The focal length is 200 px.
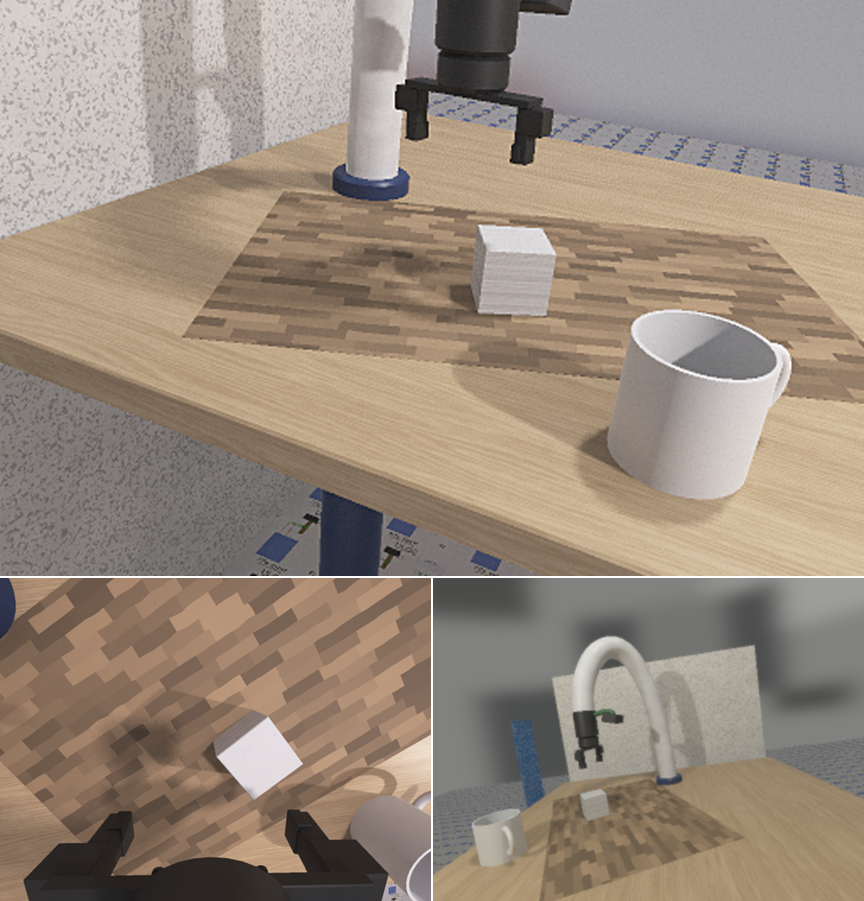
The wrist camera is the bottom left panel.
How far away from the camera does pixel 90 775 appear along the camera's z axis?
0.24 m

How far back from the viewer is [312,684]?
0.23 m

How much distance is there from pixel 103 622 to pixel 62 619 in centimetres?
3.9

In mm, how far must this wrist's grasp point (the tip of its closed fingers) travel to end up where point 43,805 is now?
239

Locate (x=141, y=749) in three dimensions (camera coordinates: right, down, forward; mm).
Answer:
(-84, 11, 233)

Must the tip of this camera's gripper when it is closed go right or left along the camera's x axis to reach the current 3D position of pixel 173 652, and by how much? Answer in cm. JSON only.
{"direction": "left", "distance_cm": 4.0}

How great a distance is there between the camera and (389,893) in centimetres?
136.1

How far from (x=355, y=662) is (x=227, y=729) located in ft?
0.52

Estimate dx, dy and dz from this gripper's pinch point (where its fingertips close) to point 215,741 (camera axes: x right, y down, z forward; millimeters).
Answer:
(3, -47, 107)

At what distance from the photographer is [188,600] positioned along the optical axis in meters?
0.20

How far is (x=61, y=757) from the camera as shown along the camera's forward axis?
0.23 meters

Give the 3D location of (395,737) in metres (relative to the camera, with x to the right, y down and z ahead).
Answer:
(0.220, -0.003, 0.248)

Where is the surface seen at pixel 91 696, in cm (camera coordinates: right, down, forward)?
(-13.1, -4.6, 21.5)

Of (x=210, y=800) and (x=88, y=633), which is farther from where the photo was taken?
(x=210, y=800)

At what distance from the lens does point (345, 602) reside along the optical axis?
20.8 cm

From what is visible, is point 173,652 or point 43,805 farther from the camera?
point 43,805

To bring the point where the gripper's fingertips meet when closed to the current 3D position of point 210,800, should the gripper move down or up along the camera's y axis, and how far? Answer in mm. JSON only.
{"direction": "down", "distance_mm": 27}

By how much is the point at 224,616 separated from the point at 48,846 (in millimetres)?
344

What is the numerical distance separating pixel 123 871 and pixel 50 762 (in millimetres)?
169

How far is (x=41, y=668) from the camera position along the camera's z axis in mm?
206

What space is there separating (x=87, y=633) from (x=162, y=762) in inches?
5.94

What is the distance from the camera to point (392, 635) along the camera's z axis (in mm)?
219

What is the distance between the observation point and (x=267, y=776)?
0.615ft

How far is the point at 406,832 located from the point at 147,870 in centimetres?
30.9
